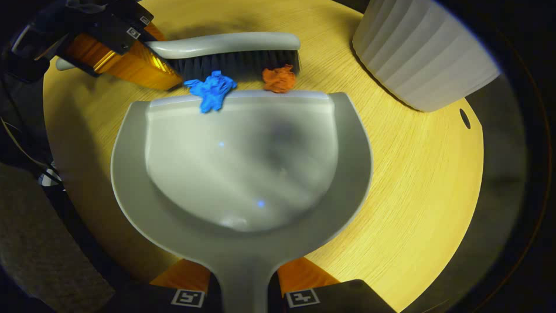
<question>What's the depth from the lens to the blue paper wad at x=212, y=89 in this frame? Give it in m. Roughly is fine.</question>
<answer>0.15 metres, roughly.</answer>
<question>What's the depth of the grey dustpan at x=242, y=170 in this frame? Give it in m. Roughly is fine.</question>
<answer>0.15 metres, roughly.</answer>
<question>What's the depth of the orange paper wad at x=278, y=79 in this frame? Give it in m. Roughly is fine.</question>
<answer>0.16 metres, roughly.</answer>
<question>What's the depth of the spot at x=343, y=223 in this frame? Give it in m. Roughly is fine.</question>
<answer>0.11 metres, roughly.</answer>
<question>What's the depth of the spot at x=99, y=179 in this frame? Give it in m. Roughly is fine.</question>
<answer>0.14 metres, roughly.</answer>
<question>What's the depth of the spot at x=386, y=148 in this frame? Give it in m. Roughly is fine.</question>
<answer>0.19 metres, roughly.</answer>
